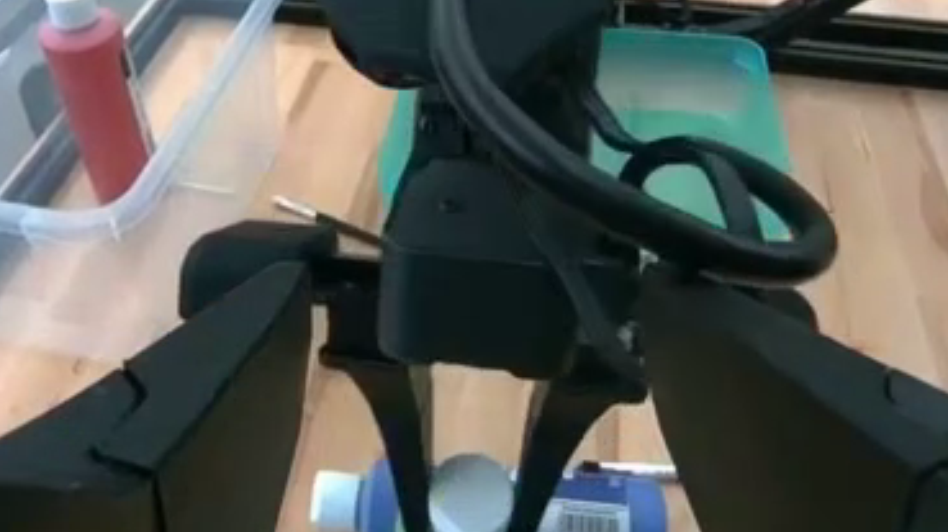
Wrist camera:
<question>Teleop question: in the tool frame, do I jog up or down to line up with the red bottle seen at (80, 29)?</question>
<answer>For pointing at the red bottle seen at (80, 29), the required vertical shift in the gripper's frame is down.</answer>
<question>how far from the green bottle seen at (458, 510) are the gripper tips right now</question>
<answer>The fingertips are 17.5 centimeters from the green bottle seen at (458, 510).</answer>
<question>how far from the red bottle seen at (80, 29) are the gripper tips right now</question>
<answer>The fingertips are 44.4 centimeters from the red bottle seen at (80, 29).</answer>
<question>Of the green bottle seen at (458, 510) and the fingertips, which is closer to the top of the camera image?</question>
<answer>The fingertips are closer to the top edge than the green bottle seen at (458, 510).</answer>
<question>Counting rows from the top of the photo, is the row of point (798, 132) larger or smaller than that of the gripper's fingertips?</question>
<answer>The row number is smaller for point (798, 132).</answer>
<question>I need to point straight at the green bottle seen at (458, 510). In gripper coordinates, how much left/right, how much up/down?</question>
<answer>The in-plane displacement from the gripper axis to the green bottle seen at (458, 510) amounts to 0.6 centimeters to the right and 13.7 centimeters down.</answer>
